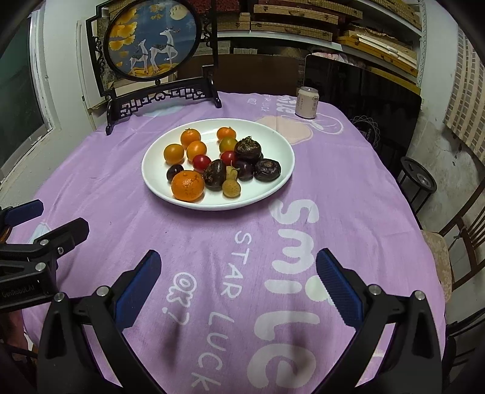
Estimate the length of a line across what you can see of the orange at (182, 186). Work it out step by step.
Physical size ≈ 4.5 cm
Edges: (171, 186), (204, 186)
Size in the image = 204 - 171 = 33 px
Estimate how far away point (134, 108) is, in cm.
51.0
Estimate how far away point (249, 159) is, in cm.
28.4
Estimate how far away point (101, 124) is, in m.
1.17
